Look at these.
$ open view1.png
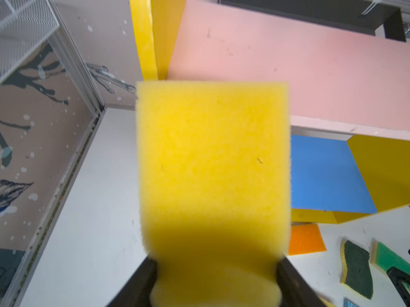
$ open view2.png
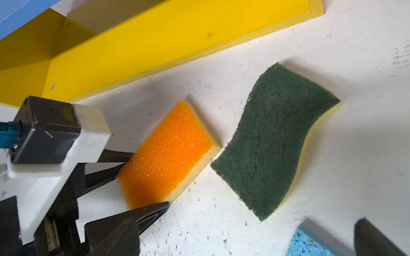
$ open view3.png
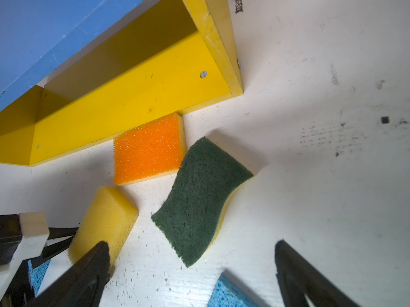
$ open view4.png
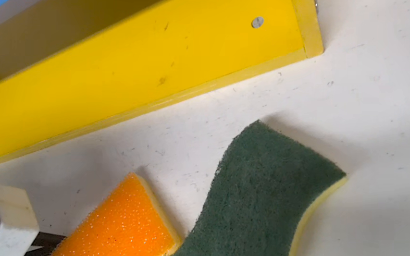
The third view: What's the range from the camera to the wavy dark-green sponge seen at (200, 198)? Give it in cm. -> The range from the camera to the wavy dark-green sponge seen at (200, 198) is 17.9 centimetres.
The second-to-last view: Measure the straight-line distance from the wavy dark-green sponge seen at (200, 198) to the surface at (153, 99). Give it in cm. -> The segment joining the wavy dark-green sponge seen at (200, 198) and the surface at (153, 99) has a length of 15.5 centimetres.
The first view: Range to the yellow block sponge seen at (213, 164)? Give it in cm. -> The camera depth at the yellow block sponge seen at (213, 164) is 7.8 centimetres.
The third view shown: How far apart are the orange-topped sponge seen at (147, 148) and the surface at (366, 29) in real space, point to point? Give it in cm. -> The surface at (366, 29) lies at a distance from the orange-topped sponge seen at (147, 148) of about 25.5 centimetres.
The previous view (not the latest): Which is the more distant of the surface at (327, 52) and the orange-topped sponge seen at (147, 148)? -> In terms of distance to the camera, between the surface at (327, 52) and the orange-topped sponge seen at (147, 148) the larger belongs to the orange-topped sponge seen at (147, 148).
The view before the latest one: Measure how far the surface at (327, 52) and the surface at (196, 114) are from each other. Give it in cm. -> A string stretched from the surface at (327, 52) to the surface at (196, 114) would measure 14.8 centimetres.
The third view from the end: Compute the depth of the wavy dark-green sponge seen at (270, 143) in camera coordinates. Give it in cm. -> In camera coordinates, the wavy dark-green sponge seen at (270, 143) has a depth of 18.6 centimetres.
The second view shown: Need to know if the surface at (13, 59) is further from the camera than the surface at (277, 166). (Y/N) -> Y
